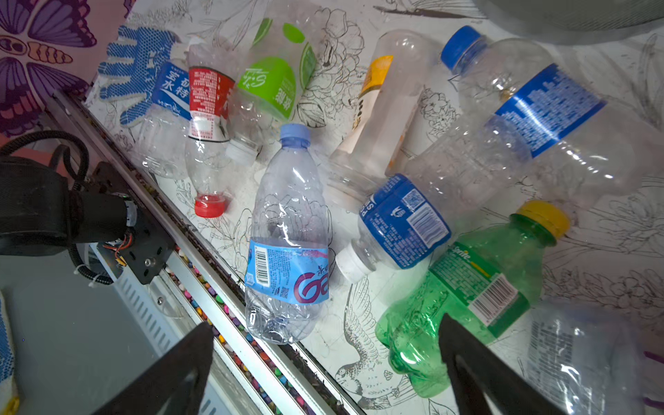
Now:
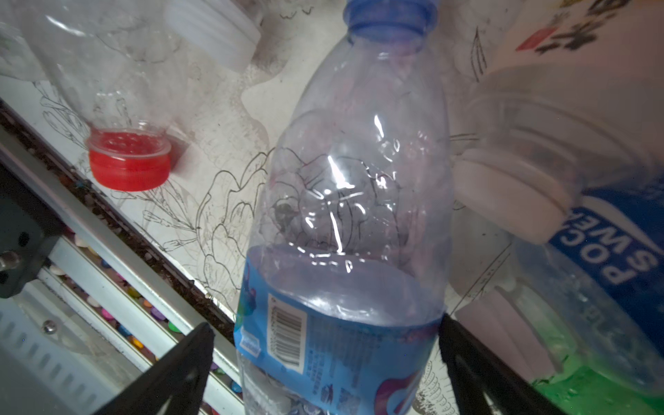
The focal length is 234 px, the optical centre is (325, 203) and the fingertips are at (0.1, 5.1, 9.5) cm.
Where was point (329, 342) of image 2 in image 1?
[276, 263]
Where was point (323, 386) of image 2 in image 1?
[276, 289]
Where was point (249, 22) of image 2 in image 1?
[251, 150]
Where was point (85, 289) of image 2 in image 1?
[179, 280]
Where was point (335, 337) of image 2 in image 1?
[277, 259]
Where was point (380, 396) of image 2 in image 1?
[297, 284]
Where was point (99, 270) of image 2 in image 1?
[187, 268]
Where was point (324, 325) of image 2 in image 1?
[273, 253]
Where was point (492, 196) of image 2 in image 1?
[337, 198]
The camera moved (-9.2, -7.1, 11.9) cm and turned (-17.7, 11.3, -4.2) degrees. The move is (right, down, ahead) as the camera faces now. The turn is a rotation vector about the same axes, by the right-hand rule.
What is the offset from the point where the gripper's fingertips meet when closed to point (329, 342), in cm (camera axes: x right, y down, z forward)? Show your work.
Match in image 1: (276, 263)
Lens distortion: small
Corrected for the turn = (276, 263) rotated by (17.7, -11.3, 4.2) degrees = (225, 185)
Disparity in y = 185 − 342 = -157 px
Pixels from centre = 185 − 203 = -18 px
Depth = (focal length × move down − pixels from centre × move ahead) / disparity = (234 × (-7.1) − (-18) × 11.9) / (-157) = (-1661.4 − (-214.2)) / (-157) = -1447.2 / (-157) = 9.2 cm
Right of the camera ≈ 0.1 cm
Down from the camera ≈ 5.1 cm
From the fingertips = (right, down, depth) − fingertips = (0.1, 5.1, 9.2) − (0.1, 5.1, 9.5) = (0.0, 0.0, -0.3) cm
If I closed now, would that point be between the fingertips? yes
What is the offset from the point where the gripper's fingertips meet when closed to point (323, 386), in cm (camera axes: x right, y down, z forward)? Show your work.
Match in image 1: (276, 289)
Lens distortion: small
Corrected for the turn = (276, 289) rotated by (17.7, -11.3, 4.2) degrees = (226, 210)
Disparity in y = 210 − 386 = -176 px
Pixels from centre = 210 − 203 = 7 px
Depth = (focal length × move down − pixels from centre × move ahead) / disparity = (234 × (-7.1) − 7 × 11.9) / (-176) = (-1661.4 − 83.3) / (-176) = -1744.7 / (-176) = 9.9 cm
Right of the camera ≈ -0.1 cm
Down from the camera ≈ 7.2 cm
From the fingertips = (right, down, depth) − fingertips = (-0.1, 7.2, 9.9) − (0.1, 5.1, 9.5) = (-0.2, 2.1, 0.4) cm
If I closed now, would that point be between the fingertips? no
